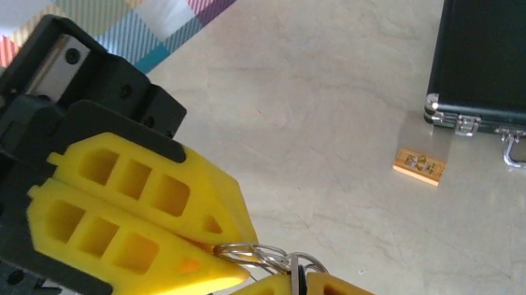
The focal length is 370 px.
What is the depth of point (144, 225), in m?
0.106
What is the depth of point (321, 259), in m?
0.460
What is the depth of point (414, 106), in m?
0.513
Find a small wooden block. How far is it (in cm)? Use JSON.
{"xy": [411, 162], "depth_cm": 46.6}
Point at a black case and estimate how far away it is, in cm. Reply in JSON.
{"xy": [515, 69], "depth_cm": 42.8}
